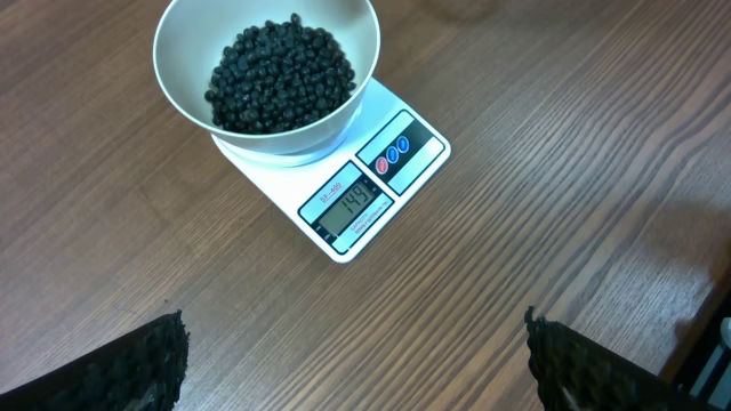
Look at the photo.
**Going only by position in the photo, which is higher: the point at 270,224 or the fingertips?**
the point at 270,224

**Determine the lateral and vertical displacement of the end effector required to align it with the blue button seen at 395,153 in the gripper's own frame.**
right by 0.026 meters; down by 0.033 meters

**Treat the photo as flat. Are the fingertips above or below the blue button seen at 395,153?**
below

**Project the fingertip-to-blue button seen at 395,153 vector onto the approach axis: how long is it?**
about 0.253 meters

